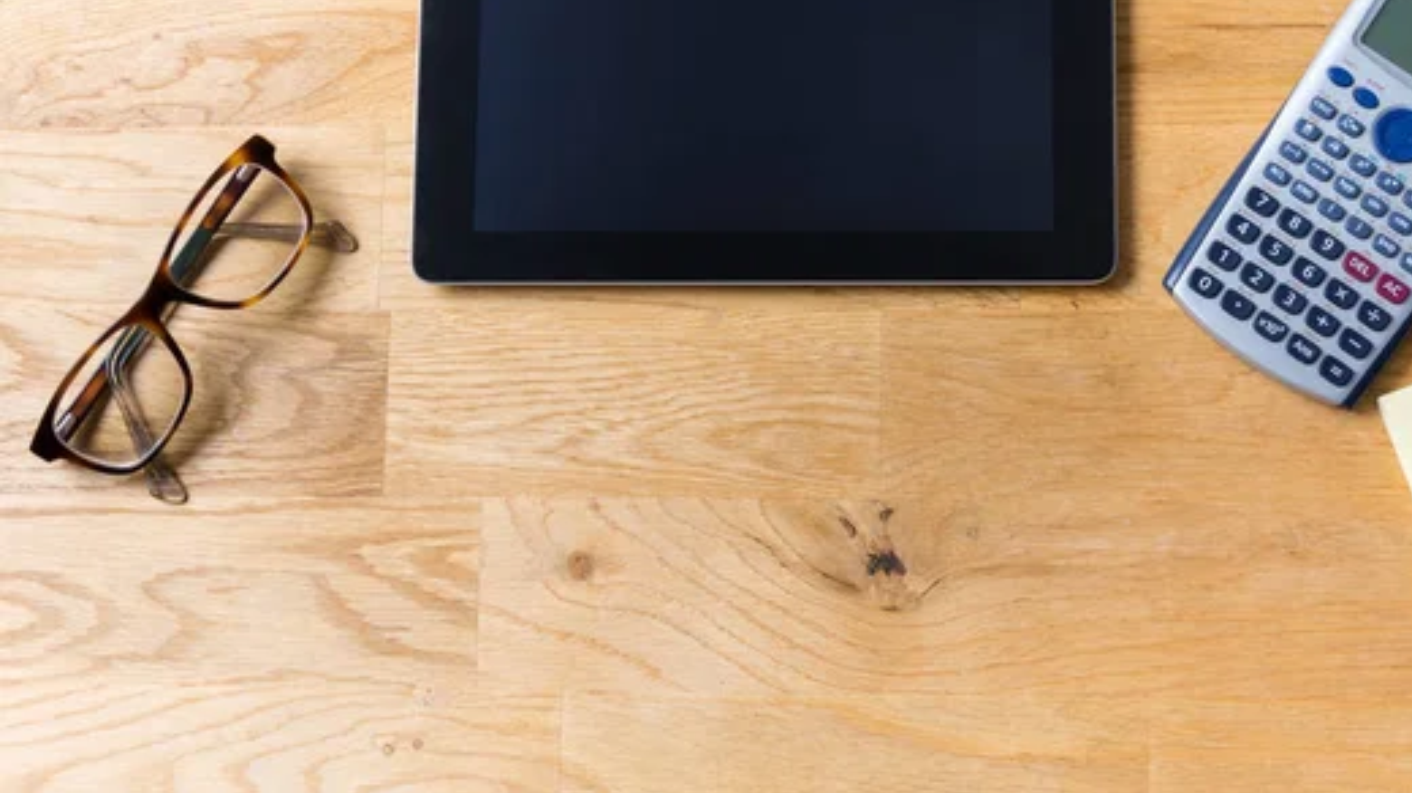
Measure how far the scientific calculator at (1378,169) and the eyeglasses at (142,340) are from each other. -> 0.435 m.
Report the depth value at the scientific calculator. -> 0.812 m.
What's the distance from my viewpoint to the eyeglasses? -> 0.837 m.
